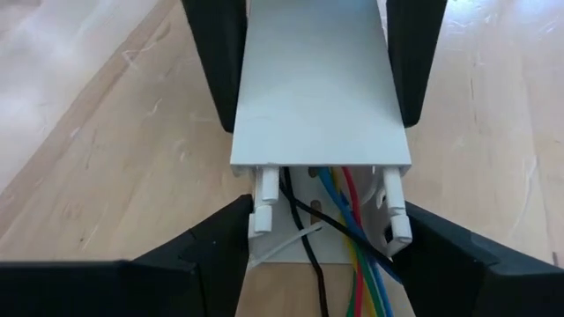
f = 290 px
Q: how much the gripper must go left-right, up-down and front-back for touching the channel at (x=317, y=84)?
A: It's 0 mm to the right, 48 mm up and 3 mm back.
